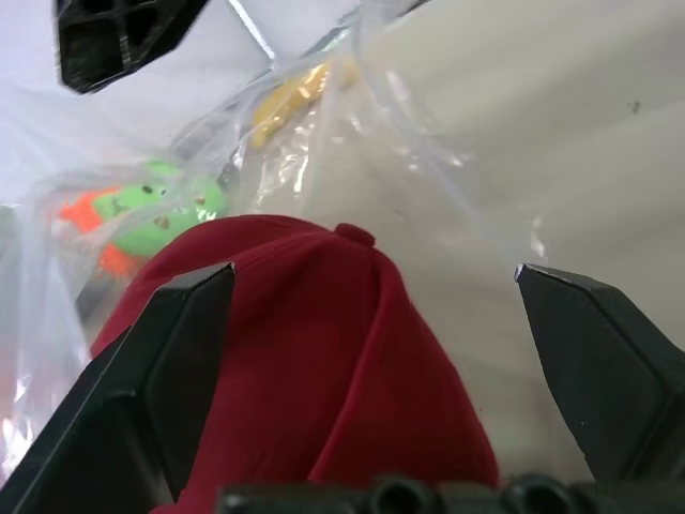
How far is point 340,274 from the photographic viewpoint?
0.399 ft

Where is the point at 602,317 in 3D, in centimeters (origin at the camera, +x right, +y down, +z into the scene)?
(4.5, 1.0, 7.3)

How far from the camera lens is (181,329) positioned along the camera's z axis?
0.070 m

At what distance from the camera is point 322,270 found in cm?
12.1

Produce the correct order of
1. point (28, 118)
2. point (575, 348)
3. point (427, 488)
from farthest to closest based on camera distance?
point (28, 118)
point (575, 348)
point (427, 488)

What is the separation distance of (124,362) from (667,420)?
0.262 feet

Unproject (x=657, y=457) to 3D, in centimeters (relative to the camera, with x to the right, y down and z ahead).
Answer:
(4.7, 3.0, 6.2)

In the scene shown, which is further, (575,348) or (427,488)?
(575,348)

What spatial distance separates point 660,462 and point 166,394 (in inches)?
2.96

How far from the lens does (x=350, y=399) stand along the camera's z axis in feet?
0.315

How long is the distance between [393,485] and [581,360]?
0.046 metres

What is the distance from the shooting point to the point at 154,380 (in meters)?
0.063

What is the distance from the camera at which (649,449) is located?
0.064m

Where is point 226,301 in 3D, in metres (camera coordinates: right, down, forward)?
(-0.026, 0.009, 0.093)

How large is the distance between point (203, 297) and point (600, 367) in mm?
73

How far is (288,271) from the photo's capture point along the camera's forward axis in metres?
0.118

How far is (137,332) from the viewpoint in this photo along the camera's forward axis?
6.7 centimetres

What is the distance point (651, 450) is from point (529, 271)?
43 millimetres

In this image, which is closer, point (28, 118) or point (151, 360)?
point (151, 360)

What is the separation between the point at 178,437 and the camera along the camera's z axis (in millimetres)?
69

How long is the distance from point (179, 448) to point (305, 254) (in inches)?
2.55

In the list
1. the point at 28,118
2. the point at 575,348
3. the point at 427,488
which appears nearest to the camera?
the point at 427,488
